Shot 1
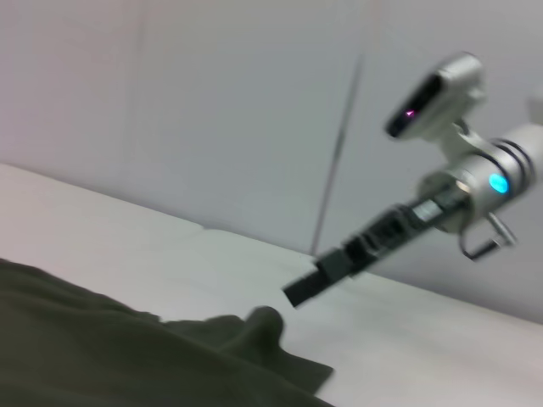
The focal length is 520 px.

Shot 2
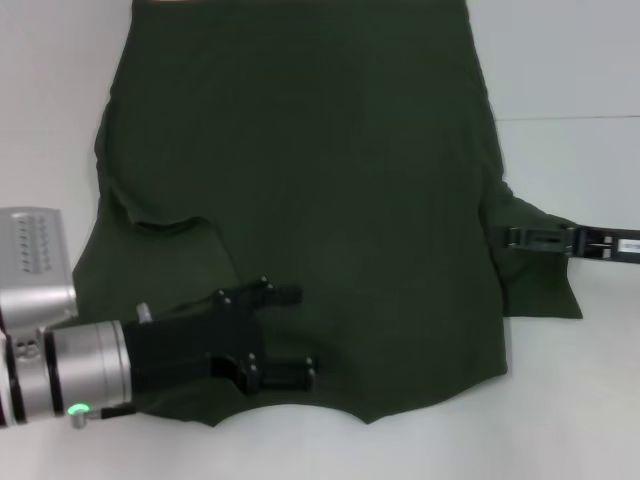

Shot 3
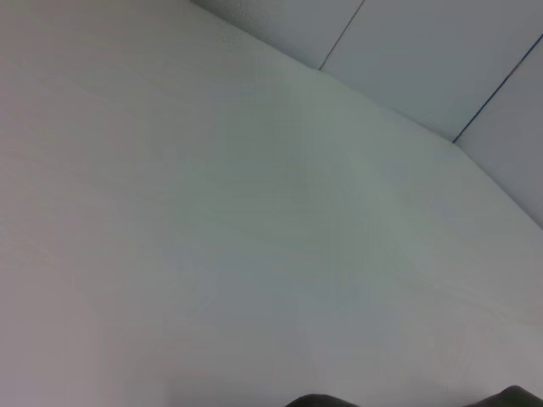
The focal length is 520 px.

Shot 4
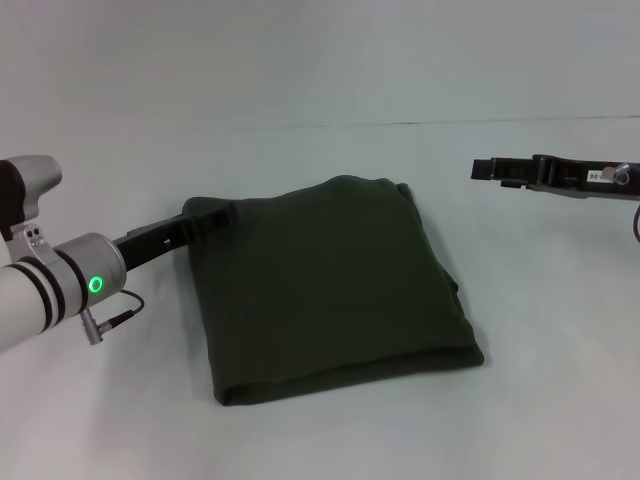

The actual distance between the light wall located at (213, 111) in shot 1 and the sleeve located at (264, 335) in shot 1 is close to 49 cm.
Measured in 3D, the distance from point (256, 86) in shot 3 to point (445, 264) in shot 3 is 30 cm.
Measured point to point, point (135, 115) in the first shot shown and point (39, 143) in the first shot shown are 22 cm apart.
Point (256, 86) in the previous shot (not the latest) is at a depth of 63 cm.
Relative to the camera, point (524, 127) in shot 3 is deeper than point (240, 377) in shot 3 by 77 cm.
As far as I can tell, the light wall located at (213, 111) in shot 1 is 86 cm from the camera.
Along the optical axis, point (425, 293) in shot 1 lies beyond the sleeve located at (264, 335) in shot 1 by 28 cm.
